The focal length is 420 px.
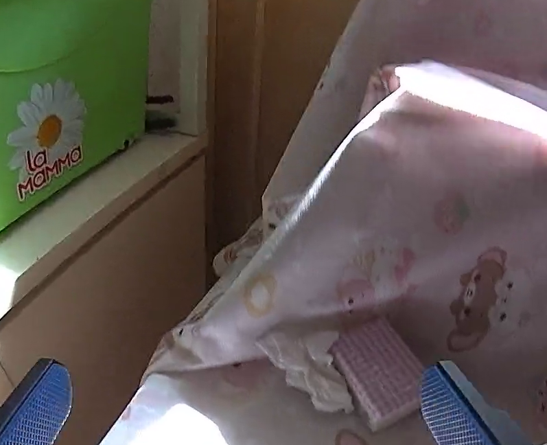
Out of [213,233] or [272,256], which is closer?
[272,256]

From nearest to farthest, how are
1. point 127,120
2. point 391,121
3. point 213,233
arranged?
point 391,121 < point 127,120 < point 213,233

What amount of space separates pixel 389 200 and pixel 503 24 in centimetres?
26.8

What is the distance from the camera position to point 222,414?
0.27 m

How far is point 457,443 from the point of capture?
0.08 m

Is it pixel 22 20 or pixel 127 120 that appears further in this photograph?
pixel 127 120

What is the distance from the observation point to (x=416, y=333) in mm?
319

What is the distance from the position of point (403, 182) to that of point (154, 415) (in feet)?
0.77

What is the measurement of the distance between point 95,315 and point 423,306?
368mm

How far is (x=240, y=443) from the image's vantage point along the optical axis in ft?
0.83

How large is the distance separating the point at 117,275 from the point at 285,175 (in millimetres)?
252

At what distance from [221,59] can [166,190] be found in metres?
0.30

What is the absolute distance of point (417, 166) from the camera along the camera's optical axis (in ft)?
0.89

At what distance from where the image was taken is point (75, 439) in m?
0.47

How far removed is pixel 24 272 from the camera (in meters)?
0.34

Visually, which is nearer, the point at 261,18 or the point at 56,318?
the point at 56,318

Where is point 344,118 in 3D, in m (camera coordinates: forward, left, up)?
(0.388, -0.068, 0.098)

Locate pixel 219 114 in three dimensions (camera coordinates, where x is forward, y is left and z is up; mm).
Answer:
(787, 101, 208)

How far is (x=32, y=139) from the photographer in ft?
1.19

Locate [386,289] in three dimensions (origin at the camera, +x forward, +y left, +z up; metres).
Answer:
(0.289, -0.080, -0.047)

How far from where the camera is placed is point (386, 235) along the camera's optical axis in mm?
285

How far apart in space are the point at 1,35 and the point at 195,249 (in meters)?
0.49

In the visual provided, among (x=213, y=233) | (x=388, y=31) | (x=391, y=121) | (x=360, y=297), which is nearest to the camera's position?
(x=391, y=121)
